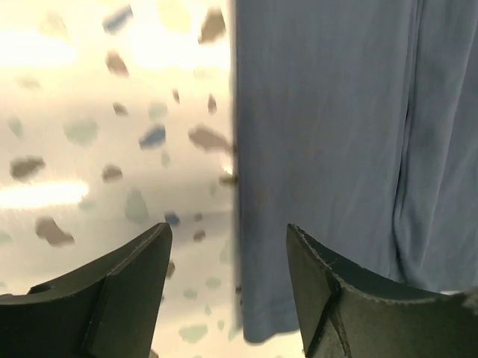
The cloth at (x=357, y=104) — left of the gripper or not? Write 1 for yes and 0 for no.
0
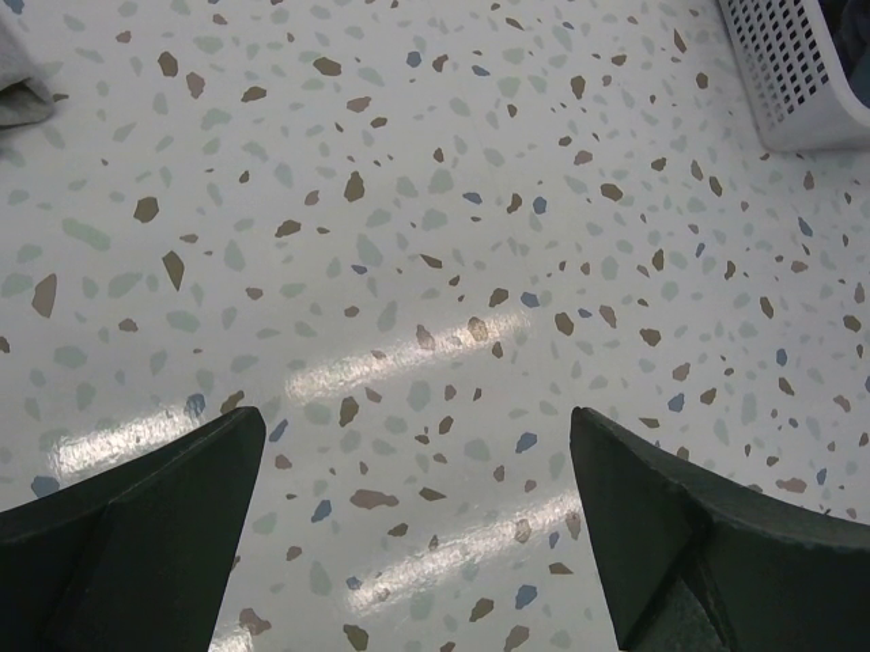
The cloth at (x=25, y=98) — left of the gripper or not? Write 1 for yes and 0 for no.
1
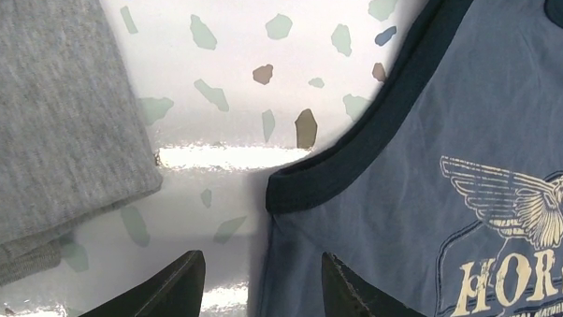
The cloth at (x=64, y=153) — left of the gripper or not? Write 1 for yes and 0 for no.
1
